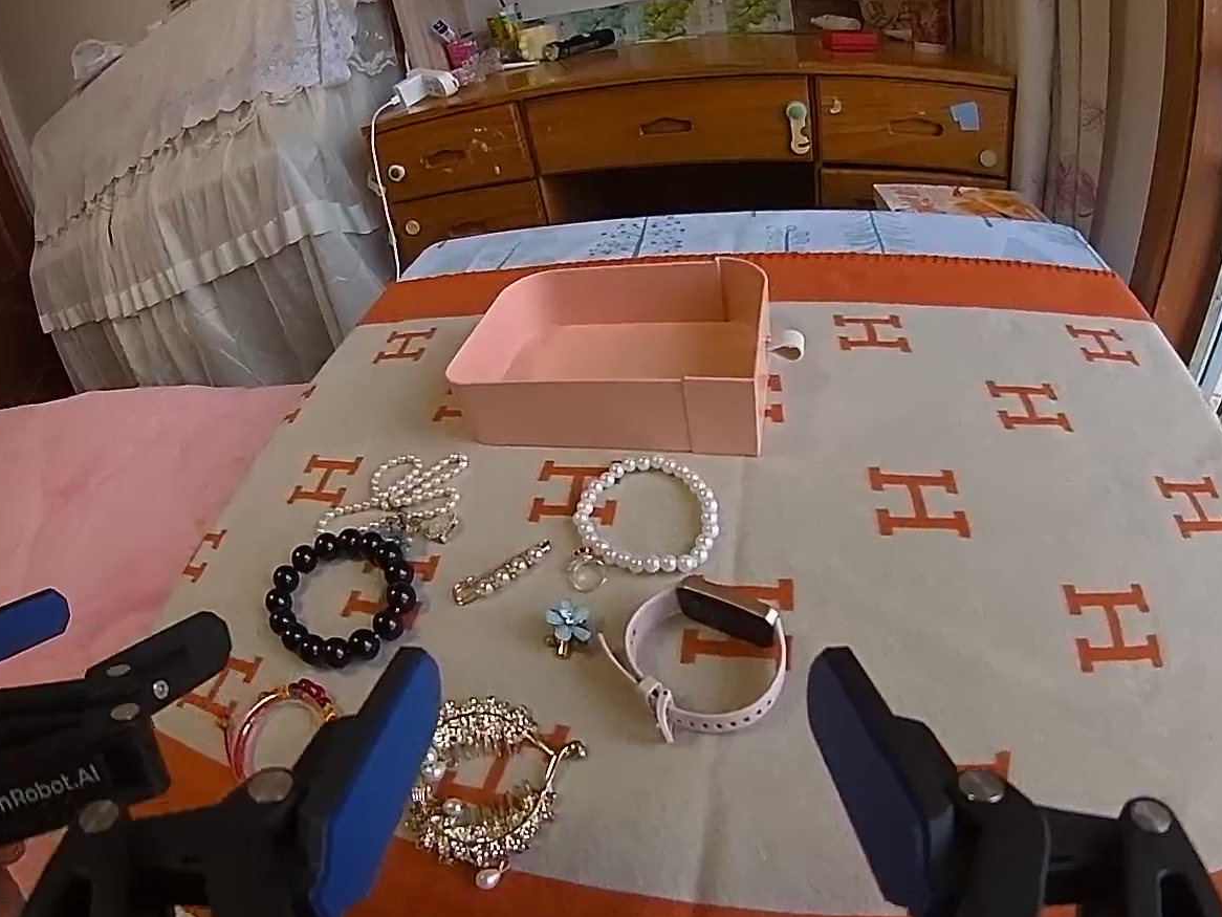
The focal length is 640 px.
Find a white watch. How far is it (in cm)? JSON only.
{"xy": [723, 608], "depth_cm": 24.7}
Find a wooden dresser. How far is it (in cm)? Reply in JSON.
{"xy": [746, 121], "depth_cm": 90.9}
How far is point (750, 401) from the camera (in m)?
0.303
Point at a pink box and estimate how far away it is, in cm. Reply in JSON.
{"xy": [601, 357], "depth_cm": 41.3}
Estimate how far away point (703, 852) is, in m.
0.198
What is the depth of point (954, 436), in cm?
31.3
